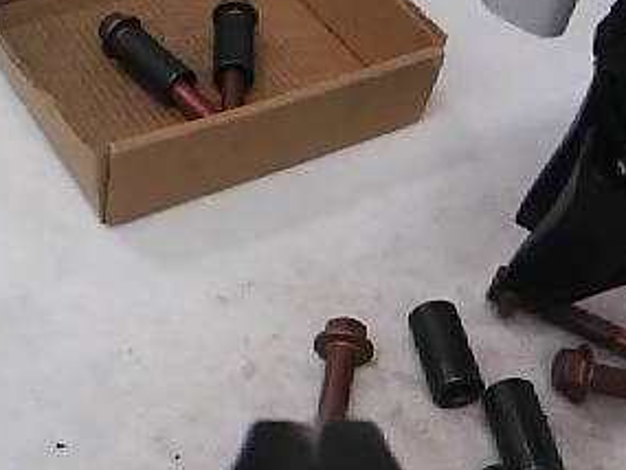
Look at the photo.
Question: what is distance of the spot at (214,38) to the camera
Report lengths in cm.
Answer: 47.2

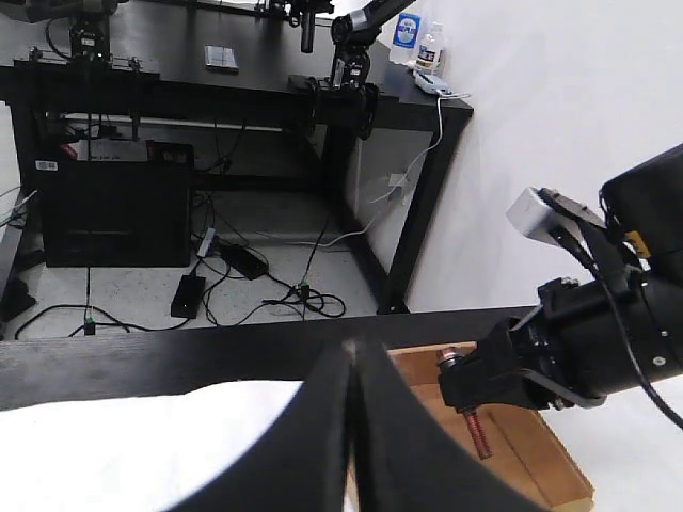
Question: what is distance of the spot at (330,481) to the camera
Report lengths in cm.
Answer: 6.6

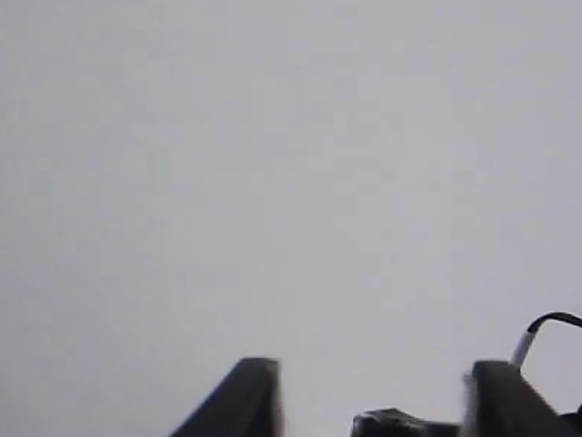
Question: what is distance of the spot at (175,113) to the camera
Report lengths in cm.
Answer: 82.8

